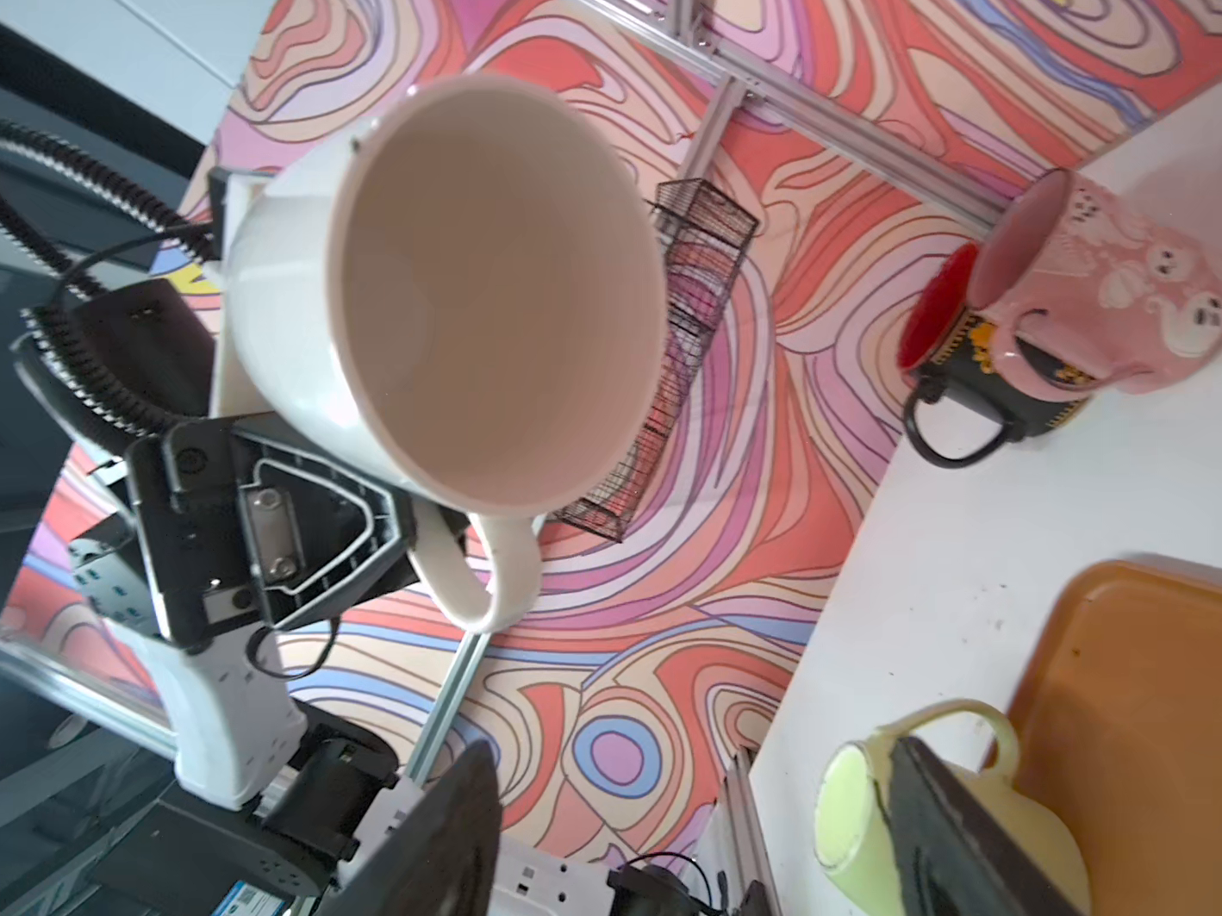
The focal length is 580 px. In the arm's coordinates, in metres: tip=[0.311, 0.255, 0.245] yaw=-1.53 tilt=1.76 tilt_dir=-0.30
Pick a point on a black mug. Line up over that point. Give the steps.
Black mug: pixel (975, 372)
Going straight down, the gripper lands: below the picture
Error right in the picture ≈ 0.168 m
Error up in the picture ≈ 0.341 m
Picture right, in the arm's axes = (cos(yaw), sin(yaw)) = (cos(-1.53), sin(-1.53)) = (0.041, -0.999)
Picture up, in the arm's axes = (-sin(yaw), cos(yaw)) = (0.999, 0.041)
Move = error right · picture right + error up · picture up = 0.168 · (0.041, -0.999) + 0.341 · (0.999, 0.041) = (0.348, -0.154) m
Target = tip + move = (0.311, 0.255) + (0.348, -0.154) = (0.659, 0.101) m
Distance to move = √(0.348² + (-0.154)²) = 0.381 m
Already lined up (within 0.02 m)? 0.381 ≥ 0.02, so no
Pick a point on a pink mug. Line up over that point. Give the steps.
Pink mug: pixel (1144, 301)
Going straight down, the gripper lands: below the picture
Error right in the picture ≈ 0.216 m
Error up in the picture ≈ 0.232 m
Picture right, in the arm's axes = (cos(yaw), sin(yaw)) = (cos(-1.53), sin(-1.53)) = (0.041, -0.999)
Picture up, in the arm's axes = (-sin(yaw), cos(yaw)) = (0.999, 0.041)
Move = error right · picture right + error up · picture up = 0.216 · (0.041, -0.999) + 0.232 · (0.999, 0.041) = (0.241, -0.206) m
Target = tip + move = (0.311, 0.255) + (0.241, -0.206) = (0.552, 0.049) m
Distance to move = √(0.241² + (-0.206)²) = 0.317 m
Already lined up (within 0.02 m)? 0.317 ≥ 0.02, so no
